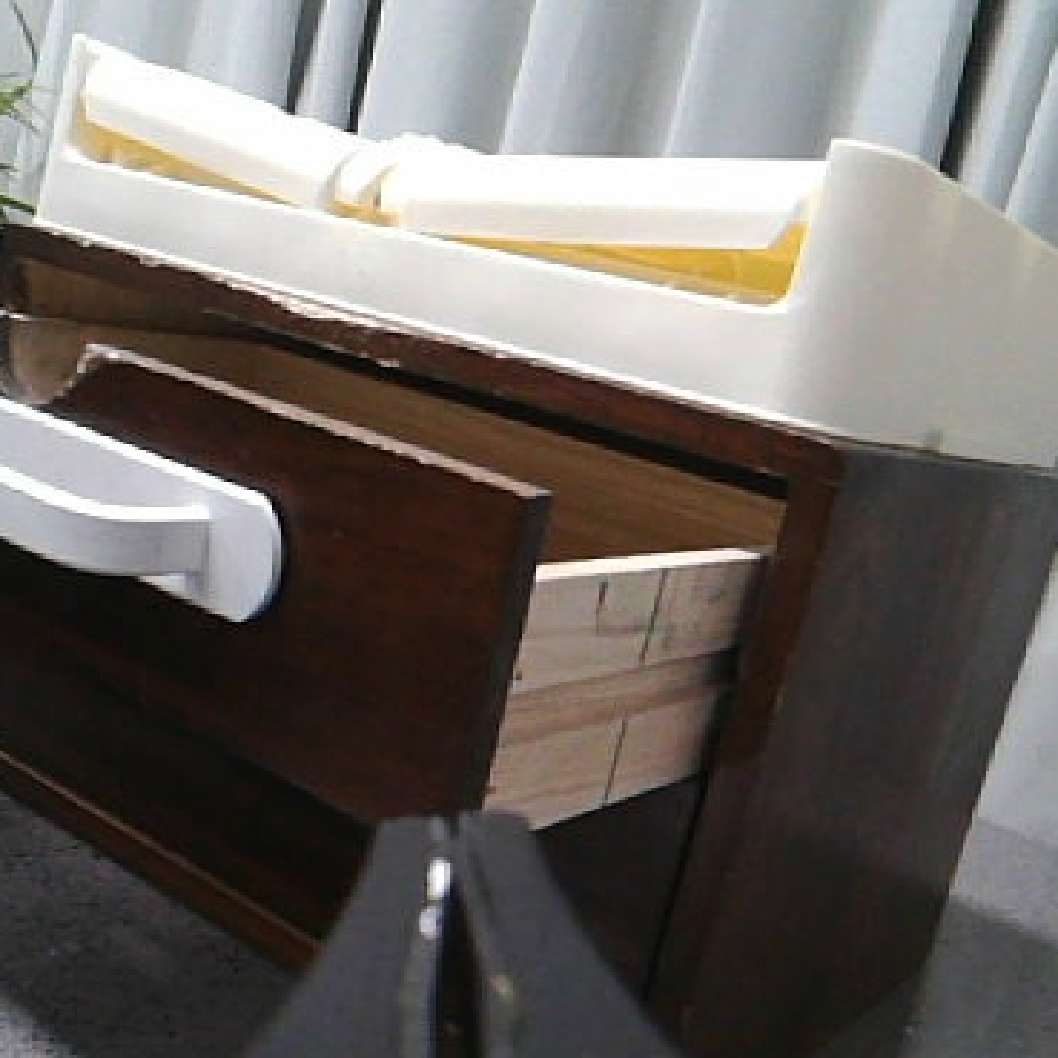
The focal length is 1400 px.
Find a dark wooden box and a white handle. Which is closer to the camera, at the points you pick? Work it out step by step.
Dark wooden box: at (766, 887), depth ≈ 38.9 cm
White handle: at (96, 506), depth ≈ 31.0 cm
Compare the depths: 31.0 < 38.9
Answer: white handle
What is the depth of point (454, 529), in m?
0.283
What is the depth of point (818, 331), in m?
0.365
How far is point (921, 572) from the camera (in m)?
0.418
